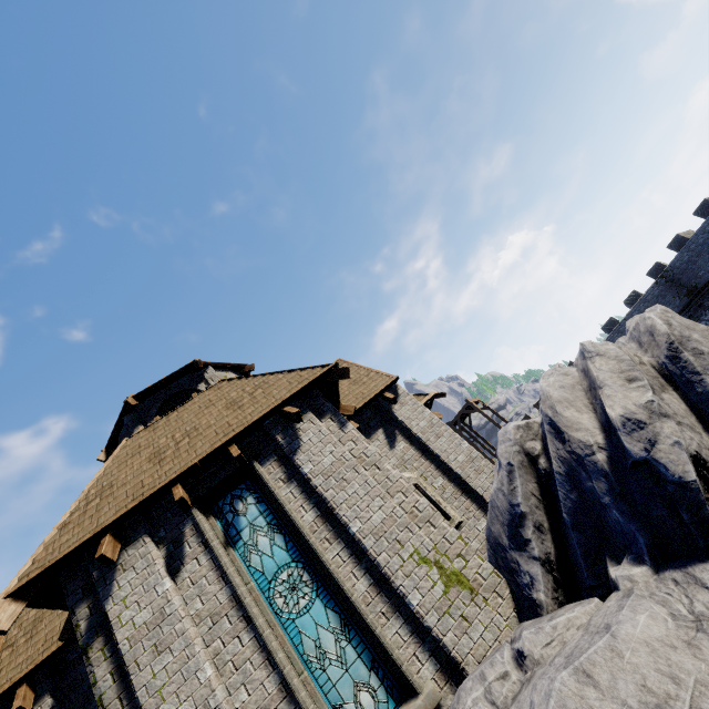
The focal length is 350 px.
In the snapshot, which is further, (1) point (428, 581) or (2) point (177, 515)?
(2) point (177, 515)

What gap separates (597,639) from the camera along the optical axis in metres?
3.90

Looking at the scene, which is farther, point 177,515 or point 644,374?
point 177,515

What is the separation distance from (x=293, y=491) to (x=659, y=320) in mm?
7511

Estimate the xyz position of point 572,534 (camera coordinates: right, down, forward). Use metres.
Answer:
(3.60, 2.98, 5.86)

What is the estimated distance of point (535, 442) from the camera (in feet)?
22.6

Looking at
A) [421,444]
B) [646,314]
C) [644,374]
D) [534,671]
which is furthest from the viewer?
[421,444]

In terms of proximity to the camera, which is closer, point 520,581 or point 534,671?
point 534,671

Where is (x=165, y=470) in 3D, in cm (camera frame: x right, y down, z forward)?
(-392, 240, 736)

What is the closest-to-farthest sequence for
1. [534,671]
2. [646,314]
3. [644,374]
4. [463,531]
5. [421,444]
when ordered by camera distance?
[534,671]
[644,374]
[646,314]
[463,531]
[421,444]

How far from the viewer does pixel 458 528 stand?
9469 mm

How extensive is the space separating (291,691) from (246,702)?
2.24 feet

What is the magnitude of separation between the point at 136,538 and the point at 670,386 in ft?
31.9

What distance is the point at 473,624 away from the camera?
568cm

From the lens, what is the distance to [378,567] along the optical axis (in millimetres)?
6223

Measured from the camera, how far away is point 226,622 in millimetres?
5934

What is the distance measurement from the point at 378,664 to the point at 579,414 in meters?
5.35

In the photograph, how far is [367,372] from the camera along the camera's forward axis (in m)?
13.0

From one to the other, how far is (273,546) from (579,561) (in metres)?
5.32

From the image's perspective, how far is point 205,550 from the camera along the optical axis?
6.60 m

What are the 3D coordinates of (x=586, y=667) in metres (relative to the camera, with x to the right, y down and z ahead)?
(2.39, 3.22, 3.65)

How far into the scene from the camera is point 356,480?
7129 mm

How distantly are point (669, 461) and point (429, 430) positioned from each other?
658cm
